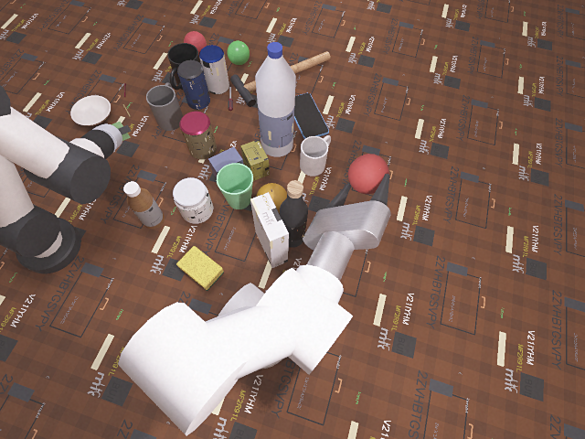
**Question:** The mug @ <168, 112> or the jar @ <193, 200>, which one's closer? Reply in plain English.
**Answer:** Between the mug @ <168, 112> and the jar @ <193, 200>, the nearer to the camera turns out to be the jar.

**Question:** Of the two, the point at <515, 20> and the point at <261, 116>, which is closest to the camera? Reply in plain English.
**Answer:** When the point at <515, 20> and the point at <261, 116> are compared by distance to the camera, the closer is the point at <261, 116>.

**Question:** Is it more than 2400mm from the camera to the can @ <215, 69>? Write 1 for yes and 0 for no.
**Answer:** 0

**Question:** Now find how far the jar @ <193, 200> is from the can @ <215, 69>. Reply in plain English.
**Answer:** The distance of the can @ <215, 69> from the jar @ <193, 200> is about 403mm.

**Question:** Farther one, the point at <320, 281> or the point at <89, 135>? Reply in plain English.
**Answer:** Comparing the point at <320, 281> with the point at <89, 135>, the object at greater depth is the point at <89, 135>.

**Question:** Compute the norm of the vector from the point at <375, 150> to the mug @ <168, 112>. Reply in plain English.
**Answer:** The real-world distance between the point at <375, 150> and the mug @ <168, 112> is approximately 558mm.

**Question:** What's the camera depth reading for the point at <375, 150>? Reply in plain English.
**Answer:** The picture puts the point at <375, 150> at a depth of 1024mm.

